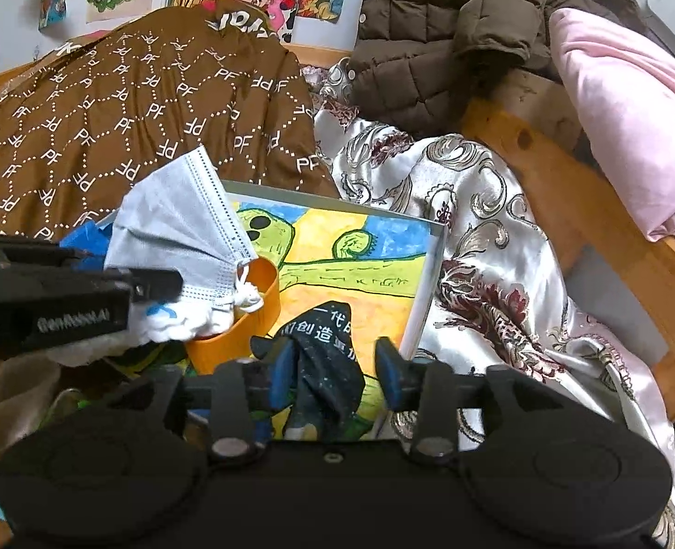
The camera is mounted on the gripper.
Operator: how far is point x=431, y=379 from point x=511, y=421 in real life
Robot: 3.4 centimetres
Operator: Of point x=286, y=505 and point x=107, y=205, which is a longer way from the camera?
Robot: point x=107, y=205
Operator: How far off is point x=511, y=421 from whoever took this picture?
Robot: 6.0 centimetres
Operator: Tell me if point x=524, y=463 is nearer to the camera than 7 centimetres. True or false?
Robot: true
